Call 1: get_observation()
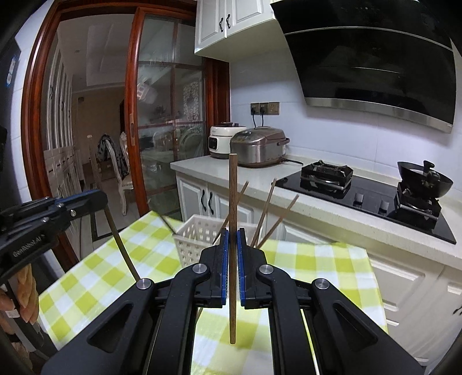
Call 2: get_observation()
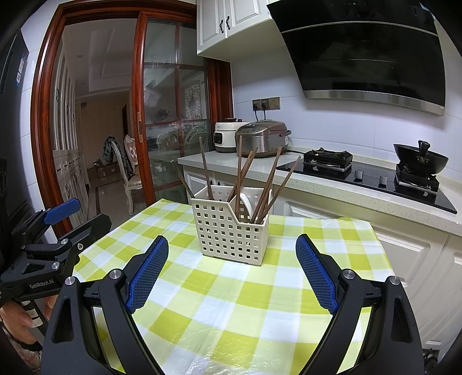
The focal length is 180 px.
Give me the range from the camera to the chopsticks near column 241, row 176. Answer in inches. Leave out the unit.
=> 14.8
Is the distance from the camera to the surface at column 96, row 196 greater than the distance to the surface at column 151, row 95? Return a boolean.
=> true
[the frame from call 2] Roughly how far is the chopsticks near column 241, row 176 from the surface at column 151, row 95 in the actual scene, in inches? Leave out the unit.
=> 46.3
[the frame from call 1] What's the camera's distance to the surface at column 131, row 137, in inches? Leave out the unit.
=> 40.7
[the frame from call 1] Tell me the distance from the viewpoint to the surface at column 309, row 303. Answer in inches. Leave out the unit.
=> 2.5
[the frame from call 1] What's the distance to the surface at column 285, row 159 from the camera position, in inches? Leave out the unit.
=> 42.4
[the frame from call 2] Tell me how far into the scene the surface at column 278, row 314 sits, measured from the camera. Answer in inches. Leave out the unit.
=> 9.4
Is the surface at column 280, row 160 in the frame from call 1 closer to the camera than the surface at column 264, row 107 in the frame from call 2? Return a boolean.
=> true
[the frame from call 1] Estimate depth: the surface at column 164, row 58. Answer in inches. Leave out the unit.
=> 39.9
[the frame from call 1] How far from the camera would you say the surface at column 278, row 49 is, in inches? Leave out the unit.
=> 36.8
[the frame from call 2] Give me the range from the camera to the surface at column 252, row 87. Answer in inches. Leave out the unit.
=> 50.4
